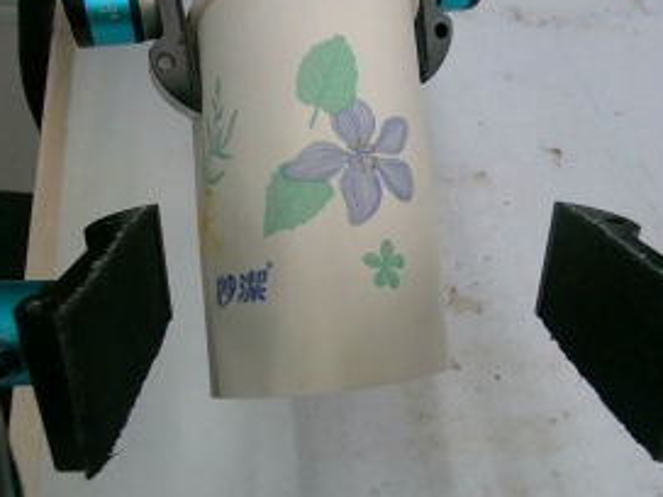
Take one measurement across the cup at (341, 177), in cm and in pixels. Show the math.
Actual size ≈ 4.7 cm
Edge pixels: (198, 189), (429, 171)
Size in pixels = √((429 - 198)² + (189 - 171)²) = 232 px
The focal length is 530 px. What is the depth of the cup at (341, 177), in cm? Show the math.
Distance = focal length · actual size / size in pixels = 530 · 4.7 / 232 = 10.7 cm
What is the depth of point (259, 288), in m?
0.100
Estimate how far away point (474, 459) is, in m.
0.204
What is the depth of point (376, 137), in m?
0.102
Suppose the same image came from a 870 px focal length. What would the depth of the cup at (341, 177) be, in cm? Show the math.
Distance = focal length · actual size / size in pixels = 870 · 4.7 / 232 = 17.6 cm
